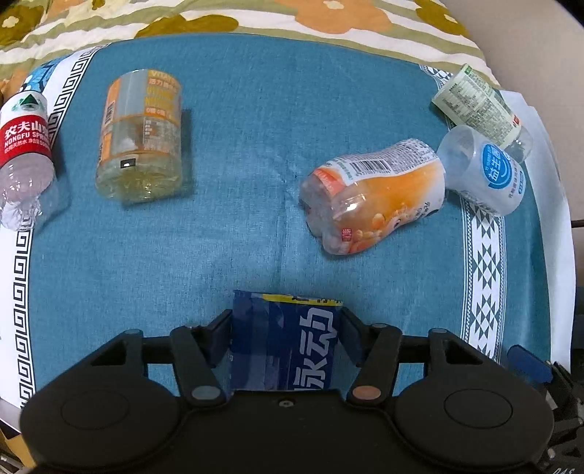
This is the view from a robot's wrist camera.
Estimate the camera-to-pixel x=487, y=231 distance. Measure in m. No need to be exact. 0.22 m
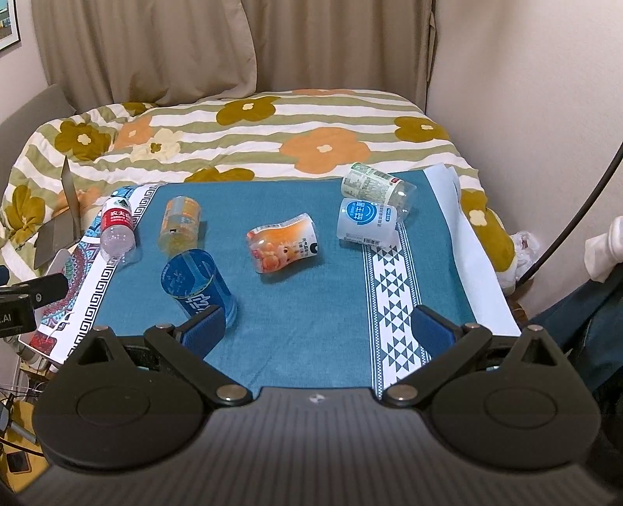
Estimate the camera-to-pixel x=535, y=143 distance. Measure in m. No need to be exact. 0.63 m
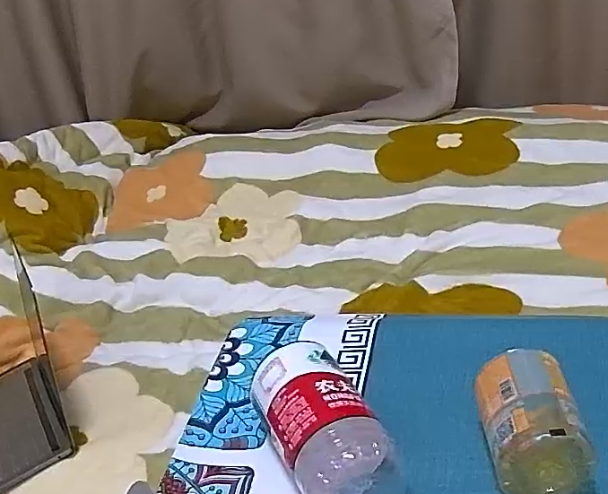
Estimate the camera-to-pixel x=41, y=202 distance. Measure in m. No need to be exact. 1.31 m
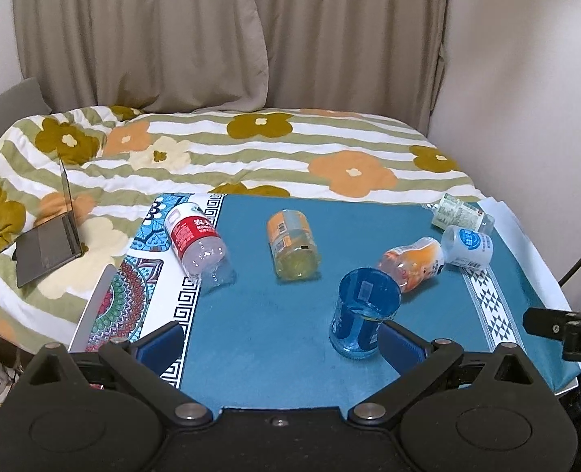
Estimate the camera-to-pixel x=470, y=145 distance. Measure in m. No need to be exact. 1.11 m
